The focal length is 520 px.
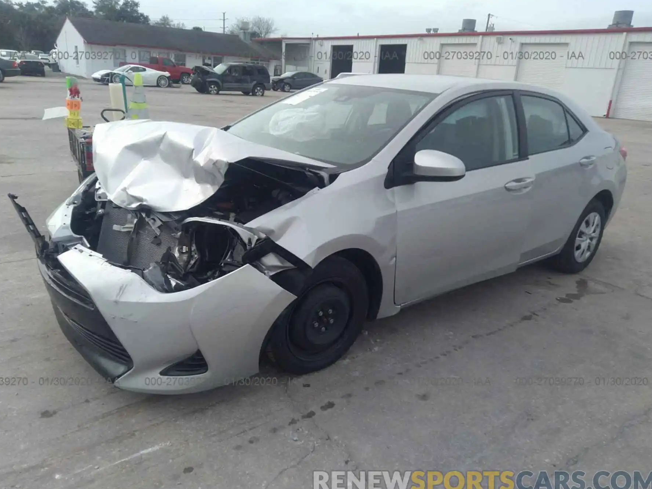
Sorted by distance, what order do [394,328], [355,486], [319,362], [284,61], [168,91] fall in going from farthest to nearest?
[284,61], [168,91], [394,328], [319,362], [355,486]

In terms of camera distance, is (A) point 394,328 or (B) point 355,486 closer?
(B) point 355,486

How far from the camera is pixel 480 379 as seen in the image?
3184 mm

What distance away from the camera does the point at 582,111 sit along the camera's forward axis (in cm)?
469

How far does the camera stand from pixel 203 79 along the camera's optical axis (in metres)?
28.4

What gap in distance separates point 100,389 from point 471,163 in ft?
8.81

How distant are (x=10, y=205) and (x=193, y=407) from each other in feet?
15.3

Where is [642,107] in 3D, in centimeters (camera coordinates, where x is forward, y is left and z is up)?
(2642, -1593, 691)

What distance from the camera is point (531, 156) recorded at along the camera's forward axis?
3928mm

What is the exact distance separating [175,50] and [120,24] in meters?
6.35

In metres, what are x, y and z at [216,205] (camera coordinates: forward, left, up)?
(2.90, 0.61, 0.22)

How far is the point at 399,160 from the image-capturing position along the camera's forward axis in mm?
3115

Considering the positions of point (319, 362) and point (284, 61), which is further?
point (284, 61)

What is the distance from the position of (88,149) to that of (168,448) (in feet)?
13.5

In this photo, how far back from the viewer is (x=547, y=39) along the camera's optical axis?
2954 centimetres

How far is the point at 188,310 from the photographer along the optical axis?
7.93ft

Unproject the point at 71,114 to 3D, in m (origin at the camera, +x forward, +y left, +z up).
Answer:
(7.93, 3.86, 1.98)

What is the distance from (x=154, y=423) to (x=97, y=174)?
4.92 ft

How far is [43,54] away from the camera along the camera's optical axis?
5448 cm

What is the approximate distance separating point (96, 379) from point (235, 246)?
1156 millimetres

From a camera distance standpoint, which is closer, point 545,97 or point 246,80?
point 545,97

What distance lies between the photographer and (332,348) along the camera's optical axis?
313 centimetres

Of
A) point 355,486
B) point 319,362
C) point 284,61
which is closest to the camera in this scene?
point 355,486
